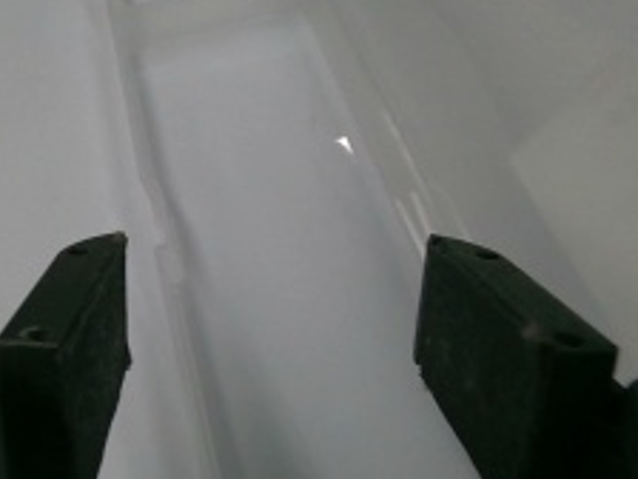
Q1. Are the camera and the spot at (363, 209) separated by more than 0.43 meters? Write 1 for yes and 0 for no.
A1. 0

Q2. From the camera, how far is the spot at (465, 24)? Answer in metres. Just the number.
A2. 0.22

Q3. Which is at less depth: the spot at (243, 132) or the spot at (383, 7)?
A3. spot at (243, 132)

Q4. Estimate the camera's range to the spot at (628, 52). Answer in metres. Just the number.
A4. 0.22

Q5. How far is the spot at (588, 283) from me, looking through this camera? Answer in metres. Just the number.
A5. 0.17

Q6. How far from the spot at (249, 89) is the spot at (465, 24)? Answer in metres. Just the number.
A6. 0.08

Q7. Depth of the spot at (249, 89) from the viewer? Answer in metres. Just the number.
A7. 0.21

